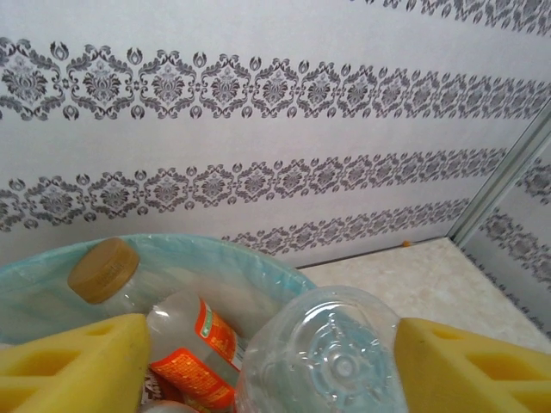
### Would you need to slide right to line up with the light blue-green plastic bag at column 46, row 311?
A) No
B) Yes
A

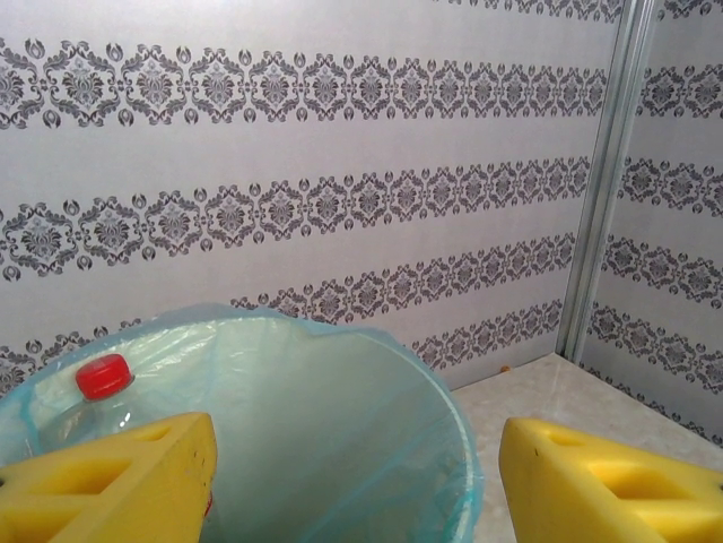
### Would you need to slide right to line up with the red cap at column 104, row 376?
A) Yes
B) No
B

